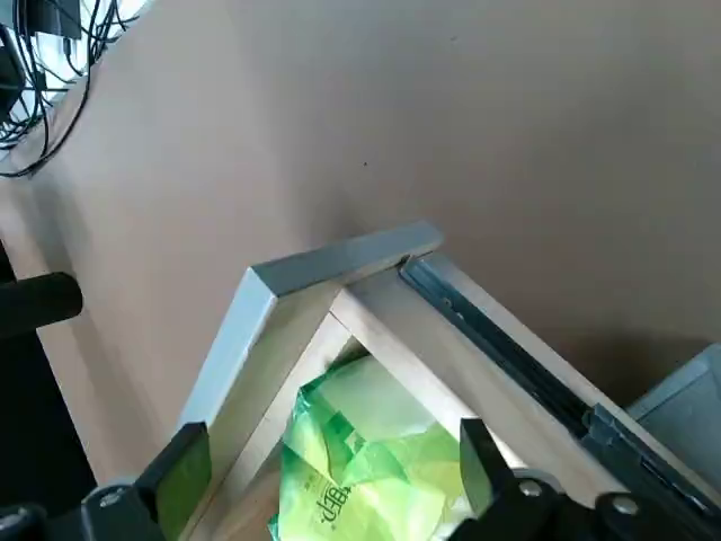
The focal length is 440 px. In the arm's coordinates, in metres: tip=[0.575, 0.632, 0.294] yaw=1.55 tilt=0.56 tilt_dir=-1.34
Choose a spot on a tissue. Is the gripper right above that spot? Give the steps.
Tissue: pixel (362, 450)
Where the gripper would land: (397, 372)
Offset right in the image: about -0.003 m
Offset up in the image: about -0.026 m
Image right, in the arm's axes = (cos(yaw), sin(yaw)) = (cos(1.55), sin(1.55)) = (0.021, 1.000)
Image up, in the arm's axes = (-sin(yaw), cos(yaw)) = (-1.000, 0.021)
Move = offset right * image right + offset up * image up = -0.003 * (0.021, 1.000) + (-0.026) * (-1.000, 0.021) = (0.026, -0.004) m
Target = tip + move = (0.575, 0.632) + (0.026, -0.004) = (0.601, 0.628) m
Length of the move = sqrt(0.026^2 + (-0.004)^2) = 0.026 m
Lined up (within 0.02 m)? 0.026 >= 0.02, so no
